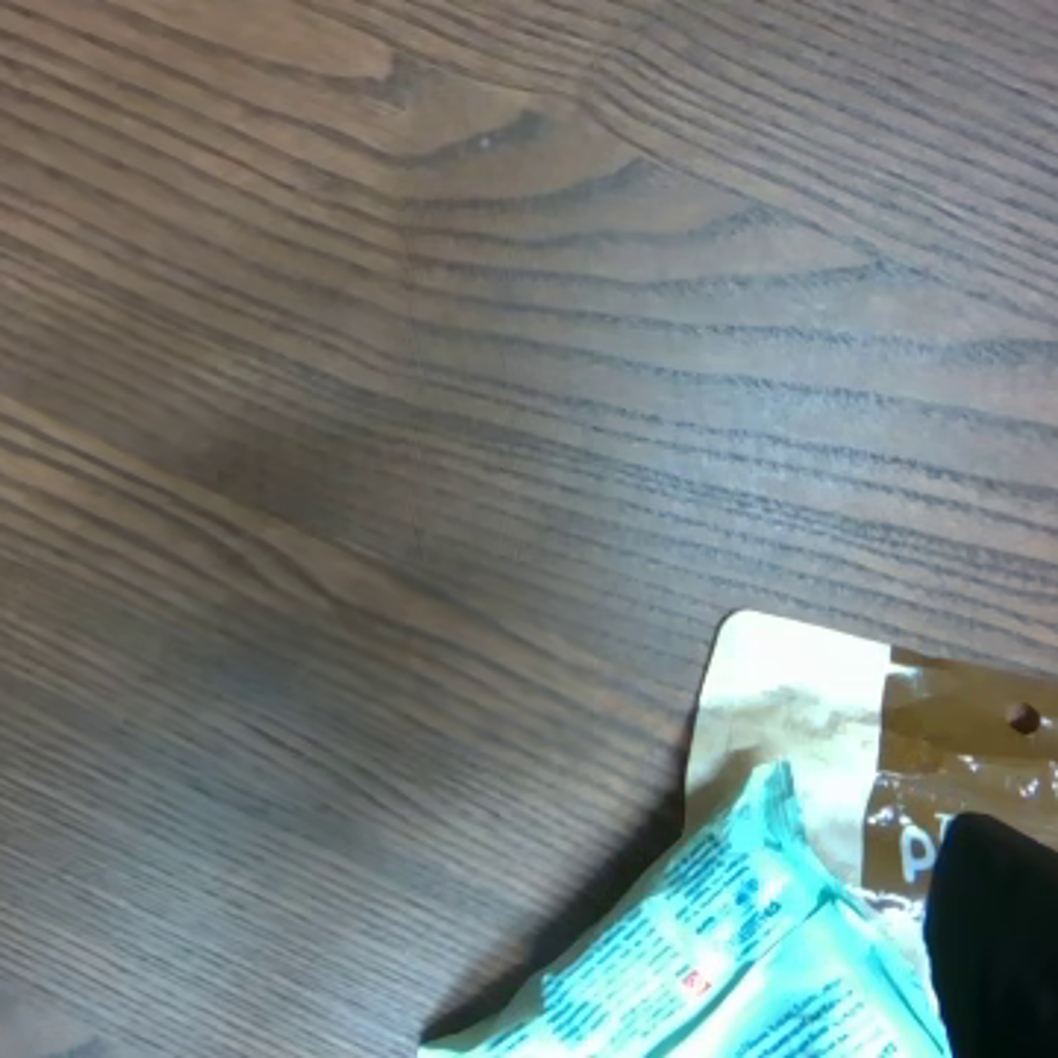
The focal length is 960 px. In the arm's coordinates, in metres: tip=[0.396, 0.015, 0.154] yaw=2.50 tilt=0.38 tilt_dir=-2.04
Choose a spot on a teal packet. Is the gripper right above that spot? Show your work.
Teal packet: pixel (736, 965)
Going straight down, the gripper lands at: (446, 609)
Error right in the picture ≈ 0.069 m
Error up in the picture ≈ -0.078 m
Picture right, in the arm's axes = (cos(yaw), sin(yaw)) = (cos(2.50), sin(2.50)) = (-0.801, 0.598)
Picture up, in the arm's axes = (-sin(yaw), cos(yaw)) = (-0.598, -0.801)
Move = error right · picture right + error up · picture up = 0.069 · (-0.801, 0.598) + (-0.078) · (-0.598, -0.801) = (-0.009, 0.104) m
Goal = tip + move = (0.396, 0.015) + (-0.009, 0.104) = (0.387, 0.119) m
Length of the move = √((-0.009)² + 0.104²) = 0.104 m
Lined up (within 0.02 m)? 0.104 ≥ 0.02, so no
